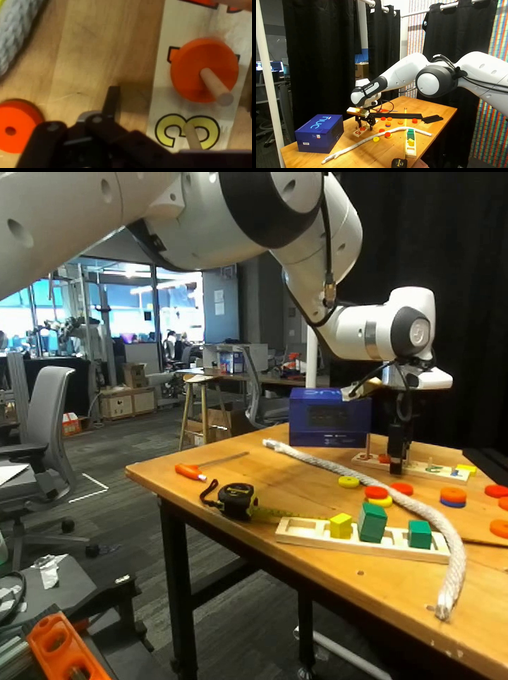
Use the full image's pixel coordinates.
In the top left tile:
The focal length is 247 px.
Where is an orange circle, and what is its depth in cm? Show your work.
Position in the image: (189, 70)
Edge pixels: (174, 87), (233, 52)
Span in the image = √((233 − 174)² + (87 − 52)²) = 69 px
True span ≈ 3.7 cm
Distance from the camera = focal length × true span / span in the image = 247 × 3.7 / 69 = 13.2 cm
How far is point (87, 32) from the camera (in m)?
0.151
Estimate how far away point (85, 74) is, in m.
0.159
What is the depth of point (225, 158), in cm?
9.2
